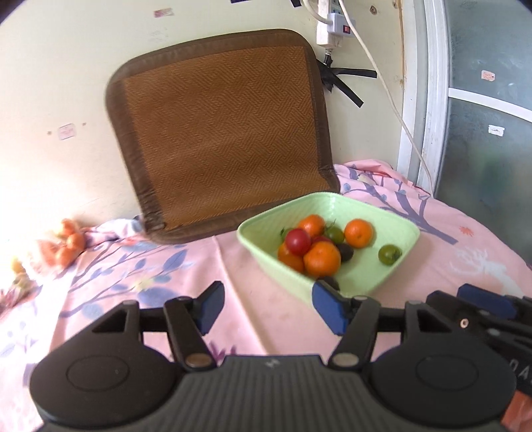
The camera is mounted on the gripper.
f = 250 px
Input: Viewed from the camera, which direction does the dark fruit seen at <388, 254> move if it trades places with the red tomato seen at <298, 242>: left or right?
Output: left
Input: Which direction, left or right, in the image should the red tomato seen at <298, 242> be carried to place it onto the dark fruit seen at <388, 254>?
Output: right
